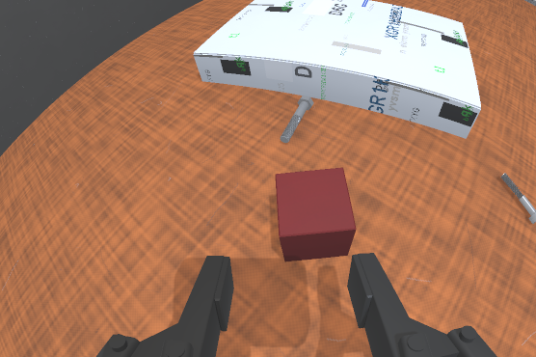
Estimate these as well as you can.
- in-plane offset from the gripper's centerline to the bolt located at (x=522, y=200): Right 147 millimetres, up 6 millimetres.
- the bolt located at (x=522, y=200) ahead of fingertips along the tool axis: 46 millimetres.
- move to the bolt located at (x=297, y=118) in tool frame: Right 8 millimetres, up 32 millimetres, forward 111 millimetres.
- TCP advance needed to reach the book located at (x=349, y=57): 128 millimetres.
- pixel (x=415, y=129) sideways distance from gripper: Right 88 millimetres.
- the cube located at (x=314, y=214) offset left or right of the gripper: Right 11 millimetres.
- pixel (x=479, y=165) vertical displacement from gripper boresight, wrist camera: Up 16 millimetres.
